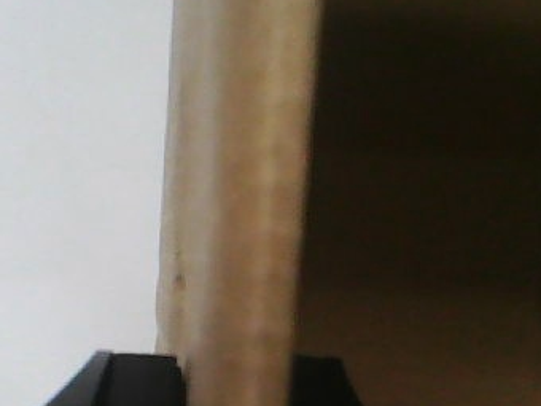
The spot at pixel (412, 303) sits three hundred nineteen millimetres from the camera.
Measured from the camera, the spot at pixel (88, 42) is four hundred one millimetres away.
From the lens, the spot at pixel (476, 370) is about three hundred nineteen millimetres away.
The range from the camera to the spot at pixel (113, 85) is three hundred ninety-nine millimetres.
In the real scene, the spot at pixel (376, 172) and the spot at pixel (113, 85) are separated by one hundred fifty-two millimetres, point to point.
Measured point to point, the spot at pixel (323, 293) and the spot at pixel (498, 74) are one hundred eighteen millimetres apart.
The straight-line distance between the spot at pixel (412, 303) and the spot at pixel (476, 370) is thirty-six millimetres.
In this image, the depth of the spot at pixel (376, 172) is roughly three hundred twenty-three millimetres.
